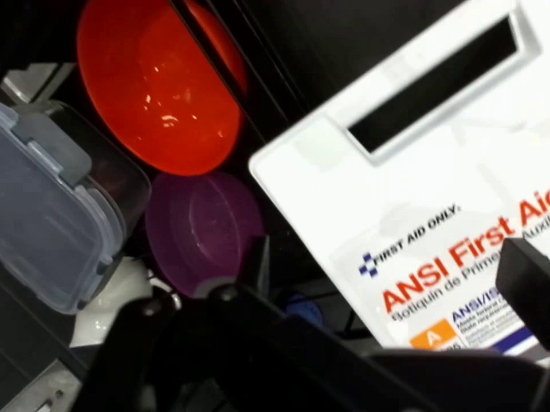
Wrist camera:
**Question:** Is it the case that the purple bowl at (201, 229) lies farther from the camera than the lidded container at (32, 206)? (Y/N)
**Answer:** Y

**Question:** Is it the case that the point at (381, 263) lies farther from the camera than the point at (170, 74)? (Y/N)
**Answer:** N

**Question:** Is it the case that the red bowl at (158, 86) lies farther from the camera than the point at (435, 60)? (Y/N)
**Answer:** Y

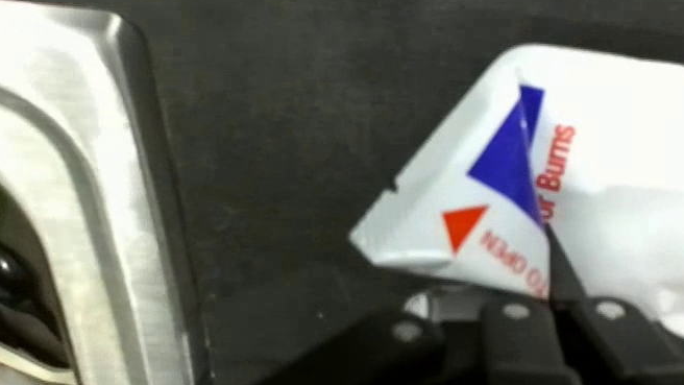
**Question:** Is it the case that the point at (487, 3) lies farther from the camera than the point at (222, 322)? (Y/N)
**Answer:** N

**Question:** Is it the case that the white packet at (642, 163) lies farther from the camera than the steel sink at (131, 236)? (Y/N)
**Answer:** N

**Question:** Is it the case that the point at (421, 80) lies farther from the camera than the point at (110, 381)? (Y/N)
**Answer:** N

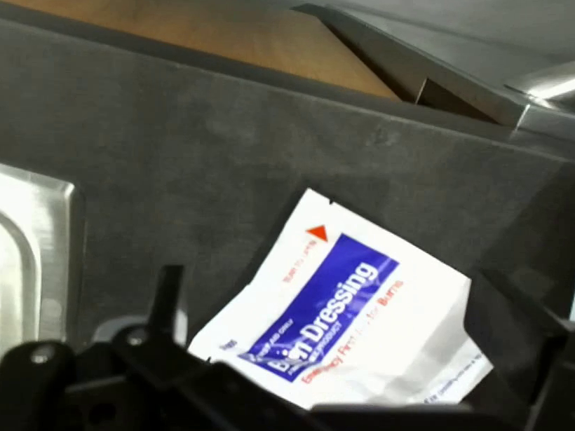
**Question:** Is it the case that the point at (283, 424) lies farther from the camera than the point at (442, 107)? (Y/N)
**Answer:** N

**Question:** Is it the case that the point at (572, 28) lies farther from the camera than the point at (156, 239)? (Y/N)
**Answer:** Y

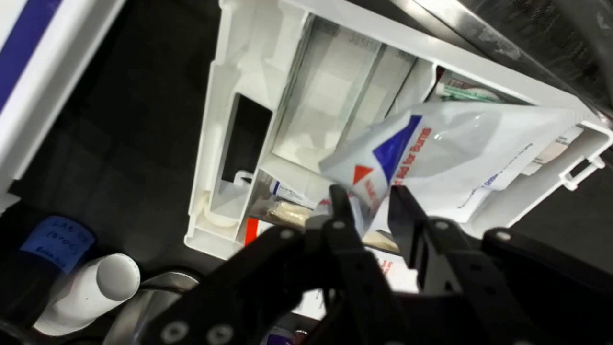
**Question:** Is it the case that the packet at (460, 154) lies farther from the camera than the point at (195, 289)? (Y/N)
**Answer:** Y

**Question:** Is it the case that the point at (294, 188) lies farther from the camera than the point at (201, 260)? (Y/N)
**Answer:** N

